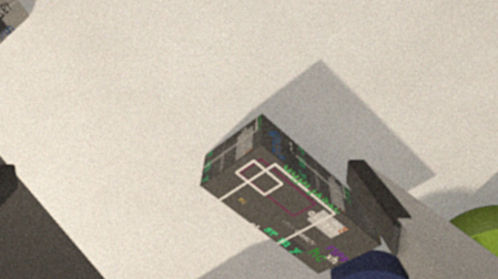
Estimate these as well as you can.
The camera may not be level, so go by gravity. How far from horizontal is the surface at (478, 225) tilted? 60 degrees
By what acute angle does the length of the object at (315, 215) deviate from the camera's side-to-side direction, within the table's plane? 46 degrees
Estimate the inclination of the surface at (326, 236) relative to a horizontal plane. 0 degrees
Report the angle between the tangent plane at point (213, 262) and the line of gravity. 90 degrees
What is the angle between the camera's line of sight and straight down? 39 degrees
